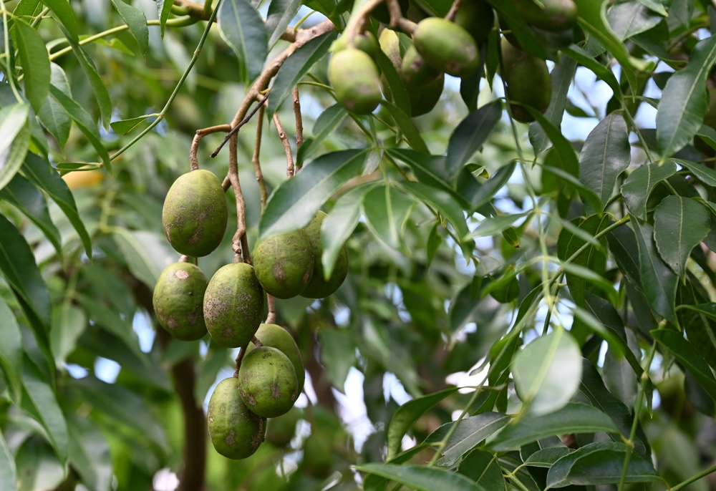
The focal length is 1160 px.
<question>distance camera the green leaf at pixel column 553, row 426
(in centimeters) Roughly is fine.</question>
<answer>76 cm</answer>
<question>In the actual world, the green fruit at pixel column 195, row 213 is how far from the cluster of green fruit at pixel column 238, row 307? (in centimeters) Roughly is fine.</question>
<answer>8 cm</answer>
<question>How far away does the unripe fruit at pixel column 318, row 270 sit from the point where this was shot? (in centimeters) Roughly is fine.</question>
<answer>88 cm</answer>
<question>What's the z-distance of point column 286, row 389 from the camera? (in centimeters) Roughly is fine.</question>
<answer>85 cm</answer>
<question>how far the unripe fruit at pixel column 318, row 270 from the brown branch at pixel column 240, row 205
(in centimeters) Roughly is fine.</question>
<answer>9 cm</answer>
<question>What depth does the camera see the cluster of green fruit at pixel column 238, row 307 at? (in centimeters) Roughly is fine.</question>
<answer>86 cm</answer>
